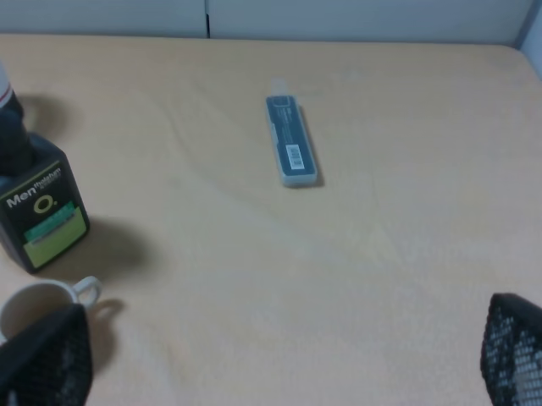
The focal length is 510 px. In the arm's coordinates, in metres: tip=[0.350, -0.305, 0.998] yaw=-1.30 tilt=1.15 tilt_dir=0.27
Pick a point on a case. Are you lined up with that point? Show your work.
Case: pixel (290, 139)
Spot straight below the gripper: below the picture
Offset right in the picture ≈ 0.032 m
Offset up in the picture ≈ 0.342 m
Picture right, in the arm's axes = (cos(yaw), sin(yaw)) = (cos(-1.30), sin(-1.30)) = (0.267, -0.964)
Picture up, in the arm's axes = (-sin(yaw), cos(yaw)) = (0.964, 0.267)
Move = offset right × picture right + offset up × picture up = 0.032 × (0.267, -0.964) + 0.342 × (0.964, 0.267) = (0.338, 0.060) m
Goal = tip + move = (0.350, -0.305) + (0.338, 0.060) = (0.688, -0.245) m
Distance to move = √(0.338² + 0.060²) = 0.343 m
Lined up (within 0.02 m)? 0.343 ≥ 0.02, so no
